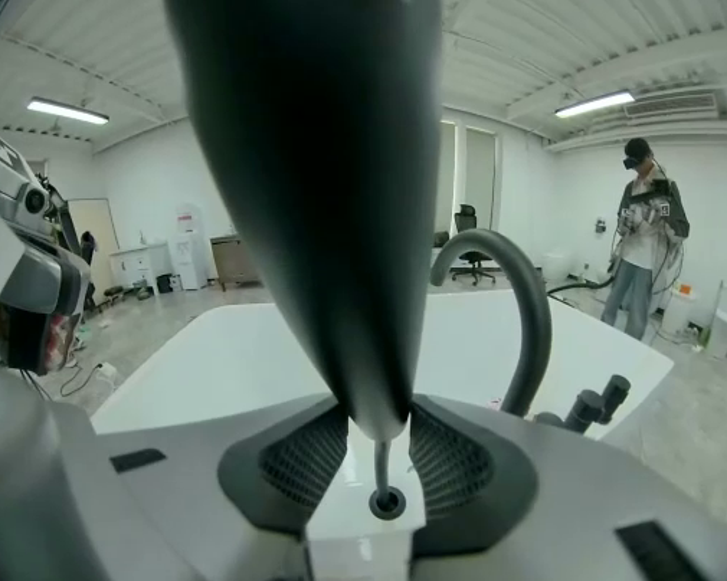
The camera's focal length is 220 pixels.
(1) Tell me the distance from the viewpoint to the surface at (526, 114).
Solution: 97.5 in.
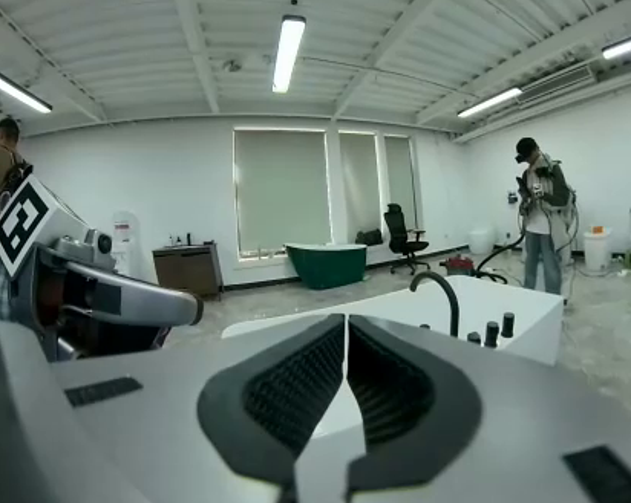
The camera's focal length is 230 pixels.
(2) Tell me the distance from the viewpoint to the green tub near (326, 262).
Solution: 130.2 in.
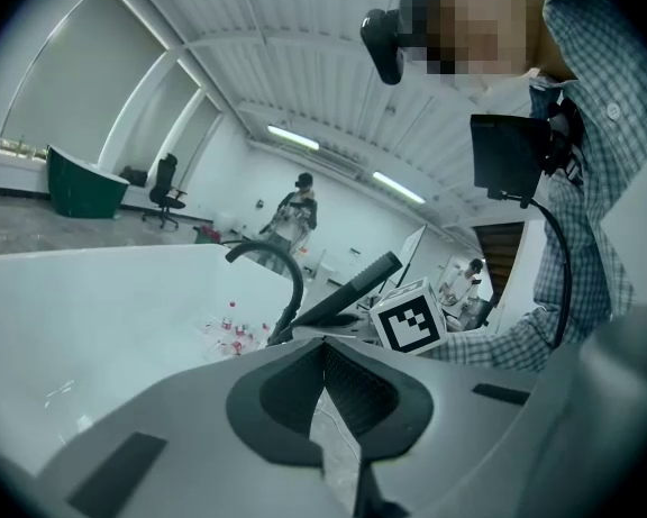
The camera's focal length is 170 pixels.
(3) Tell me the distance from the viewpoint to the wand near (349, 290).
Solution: 9.4 in.
